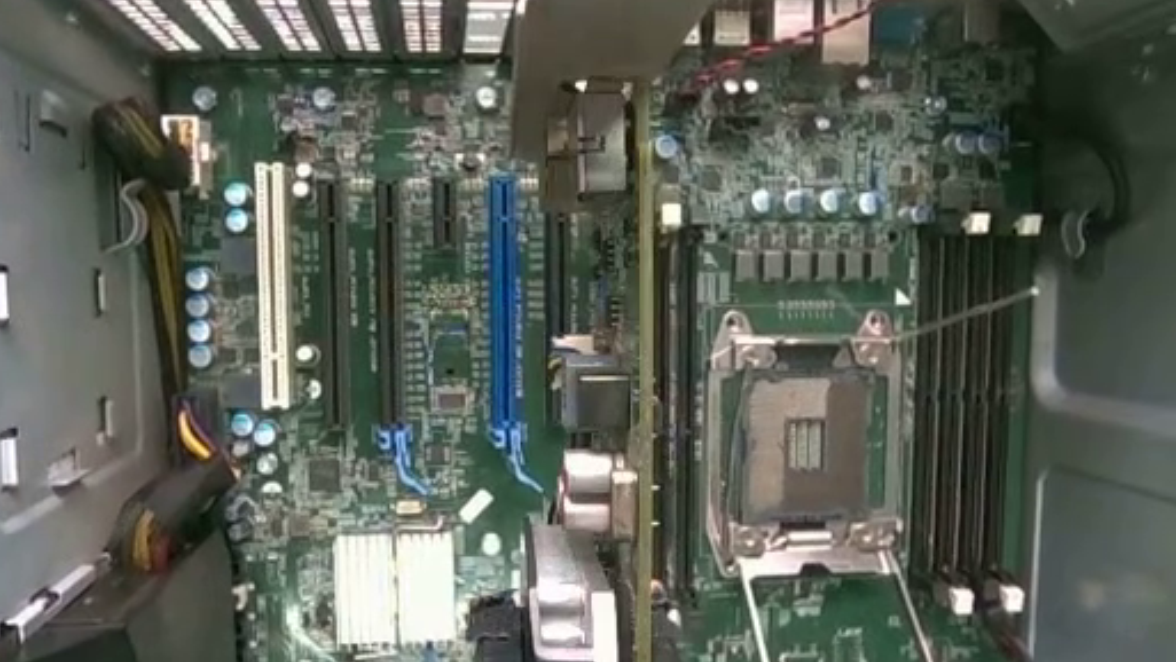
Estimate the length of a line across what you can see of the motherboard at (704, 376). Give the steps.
True size ≈ 31.3 cm
Edges: (201, 390), (1024, 368)
Size in the image = √((1024 − 201)² + (390 − 368)²) = 823 px
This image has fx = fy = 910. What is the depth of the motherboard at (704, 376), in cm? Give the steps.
Depth = focal length × true size / size in the image = 910 × 31.3 / 823 = 34.6 cm
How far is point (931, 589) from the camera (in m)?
0.347
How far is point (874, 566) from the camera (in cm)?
34.2
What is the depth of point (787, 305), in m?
0.342
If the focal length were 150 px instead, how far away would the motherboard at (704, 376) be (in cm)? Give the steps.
Depth = focal length × true size / size in the image = 150 × 31.3 / 823 = 5.7 cm
